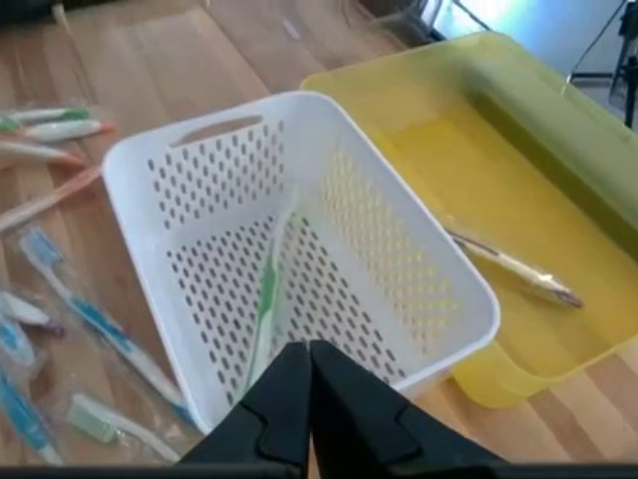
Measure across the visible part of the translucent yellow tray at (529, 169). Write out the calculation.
Real size ≈ 25.5 cm
Opposite edges: (464, 38), (623, 343)
Apparent size = √((623 − 464)² + (343 − 38)²) = 344 px
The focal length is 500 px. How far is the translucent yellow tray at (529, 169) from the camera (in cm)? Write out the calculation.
Distance from the camera = focal length × real size ÷ apparent size = 500 × 25.5 ÷ 344 = 37.1 cm
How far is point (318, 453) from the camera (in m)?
0.09
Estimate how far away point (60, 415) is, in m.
0.28
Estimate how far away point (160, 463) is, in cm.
26.2
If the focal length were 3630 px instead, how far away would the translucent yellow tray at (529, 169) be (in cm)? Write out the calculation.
Distance from the camera = focal length × real size ÷ apparent size = 3630 × 25.5 ÷ 344 = 269.1 cm
